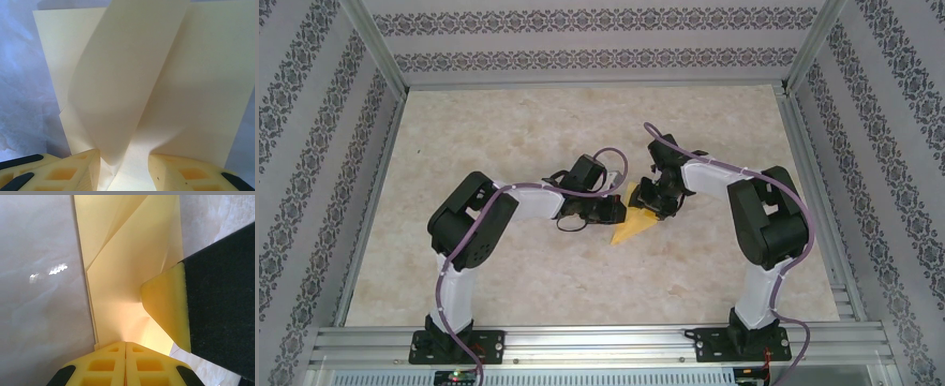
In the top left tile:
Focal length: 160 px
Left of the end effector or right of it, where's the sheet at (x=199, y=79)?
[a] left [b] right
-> [b] right
